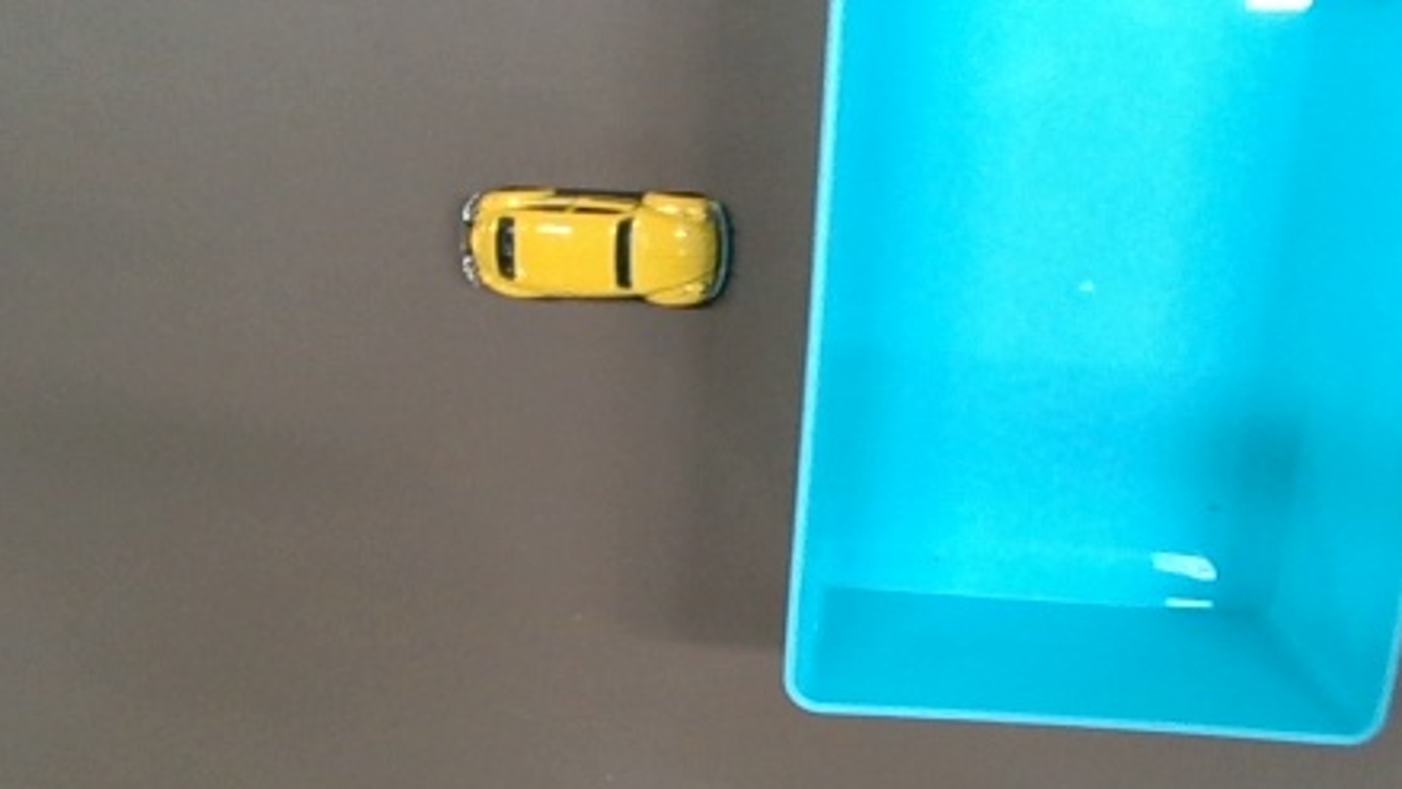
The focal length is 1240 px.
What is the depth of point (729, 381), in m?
0.56
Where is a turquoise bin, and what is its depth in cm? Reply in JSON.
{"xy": [1164, 129], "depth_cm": 52.7}
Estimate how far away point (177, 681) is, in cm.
60.4
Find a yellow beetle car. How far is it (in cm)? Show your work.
Location: (598, 244)
Endpoints: (463, 242), (725, 251)
Apparent size = sqrt((725 - 463)**2 + (251 - 242)**2) = 262 px
Real size ~ 11.2 cm
Distance = focal length * real size / apparent size = 1240 * 11.2 / 262 = 53.0 cm
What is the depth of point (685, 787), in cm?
61.7
